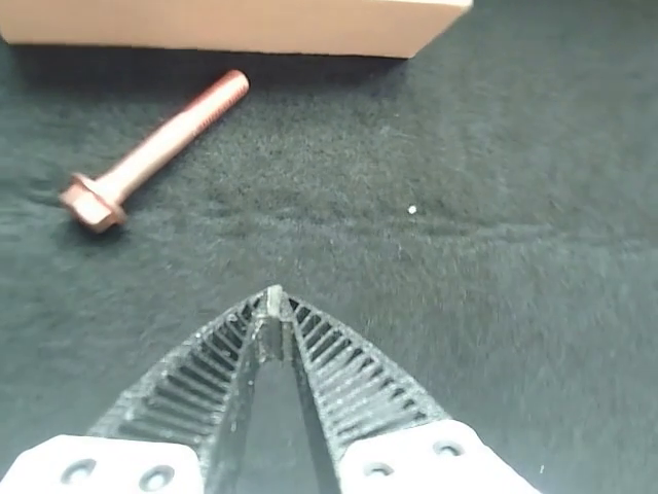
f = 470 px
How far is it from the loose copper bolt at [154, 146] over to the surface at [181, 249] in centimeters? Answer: 3.3
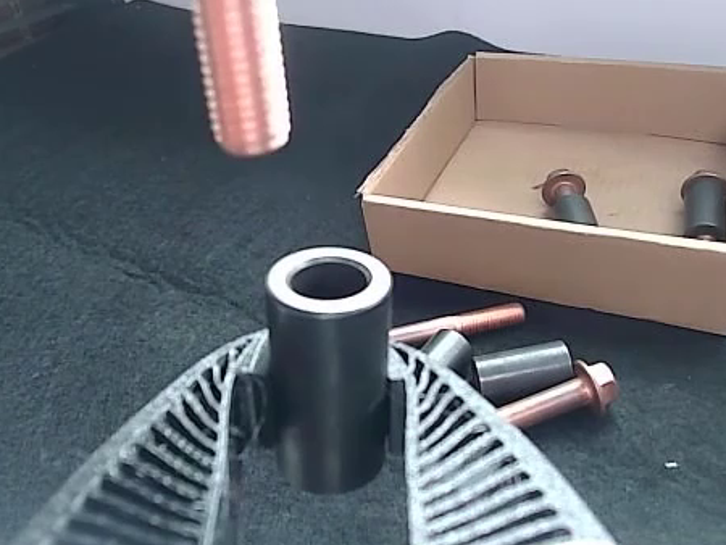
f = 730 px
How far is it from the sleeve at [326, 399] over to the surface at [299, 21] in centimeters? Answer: 55.6
